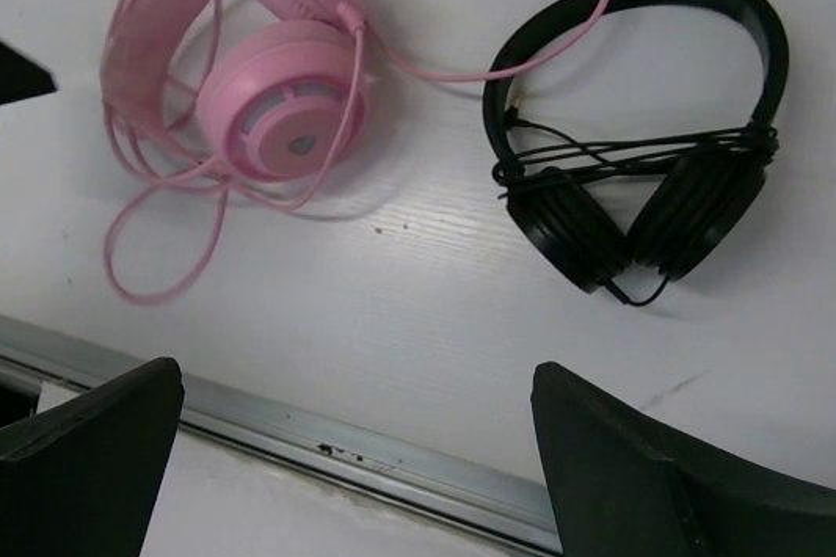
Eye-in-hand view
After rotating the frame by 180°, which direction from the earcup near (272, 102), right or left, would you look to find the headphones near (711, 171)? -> Left
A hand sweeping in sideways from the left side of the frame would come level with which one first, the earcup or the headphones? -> The earcup
